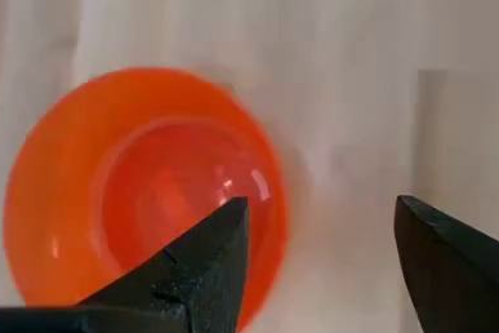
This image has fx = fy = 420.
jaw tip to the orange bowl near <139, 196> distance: 13.4 centimeters
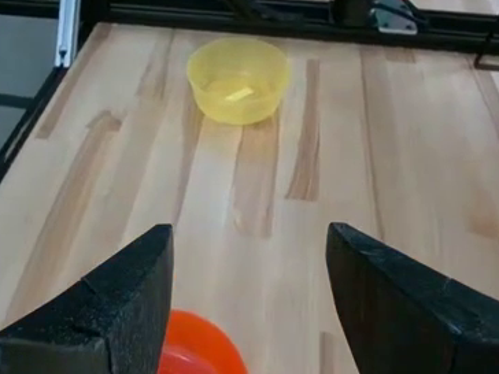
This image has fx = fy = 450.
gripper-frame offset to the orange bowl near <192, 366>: Left: 2.9 centimeters, down: 19.4 centimeters and forward: 16.3 centimeters
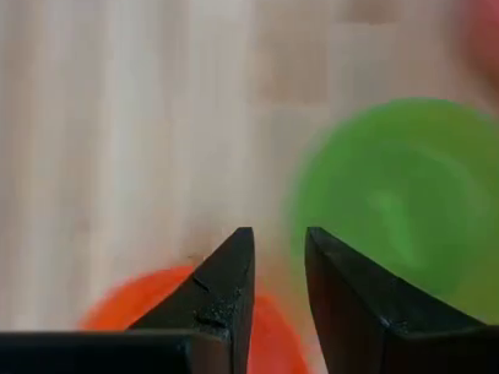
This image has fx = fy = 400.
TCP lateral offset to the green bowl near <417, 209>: Right: 8.2 centimeters
